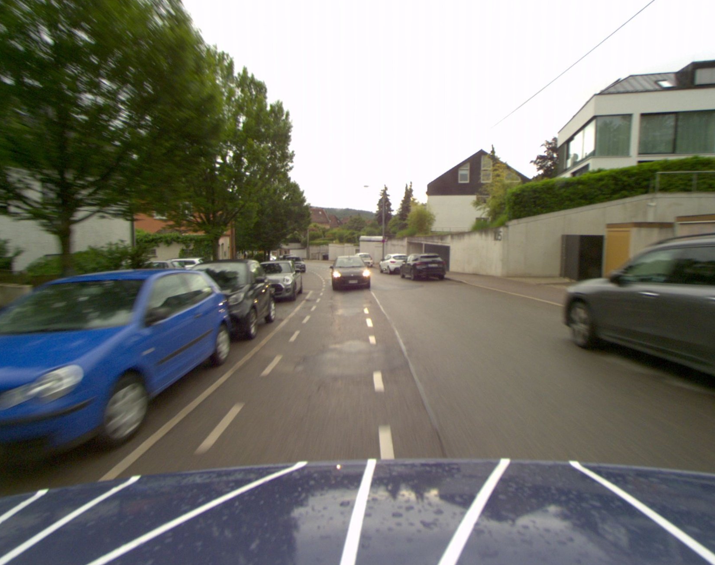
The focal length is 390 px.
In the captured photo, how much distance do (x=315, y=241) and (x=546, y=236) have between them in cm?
5915

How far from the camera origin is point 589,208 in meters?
18.6

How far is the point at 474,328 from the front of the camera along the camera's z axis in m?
8.53

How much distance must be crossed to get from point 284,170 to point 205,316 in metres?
10.3

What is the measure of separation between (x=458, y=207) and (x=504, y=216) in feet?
77.1

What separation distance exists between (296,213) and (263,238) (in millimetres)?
3713

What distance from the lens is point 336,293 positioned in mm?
16668

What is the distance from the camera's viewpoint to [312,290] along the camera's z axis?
61.0 feet

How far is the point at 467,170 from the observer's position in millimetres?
44427

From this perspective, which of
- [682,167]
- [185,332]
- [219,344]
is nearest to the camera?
[185,332]

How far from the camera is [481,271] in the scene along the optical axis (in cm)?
2268

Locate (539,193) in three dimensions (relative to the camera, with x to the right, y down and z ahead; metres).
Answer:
(9.19, -4.48, 19.24)

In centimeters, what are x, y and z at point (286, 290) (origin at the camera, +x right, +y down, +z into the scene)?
(-235, 24, 1352)

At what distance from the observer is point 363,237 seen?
177ft

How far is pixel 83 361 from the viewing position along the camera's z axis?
336 centimetres

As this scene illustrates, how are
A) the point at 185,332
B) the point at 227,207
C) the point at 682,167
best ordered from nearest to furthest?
the point at 185,332
the point at 227,207
the point at 682,167

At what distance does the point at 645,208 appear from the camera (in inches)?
706

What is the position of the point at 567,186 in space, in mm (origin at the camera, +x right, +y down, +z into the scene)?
(10454, -4729, 18895)

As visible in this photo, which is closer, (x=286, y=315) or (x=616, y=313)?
(x=616, y=313)

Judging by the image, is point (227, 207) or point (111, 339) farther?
point (227, 207)

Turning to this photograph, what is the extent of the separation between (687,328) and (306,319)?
7980 millimetres

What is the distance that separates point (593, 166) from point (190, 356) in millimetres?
27323

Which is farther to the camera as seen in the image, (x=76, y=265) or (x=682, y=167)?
(x=682, y=167)
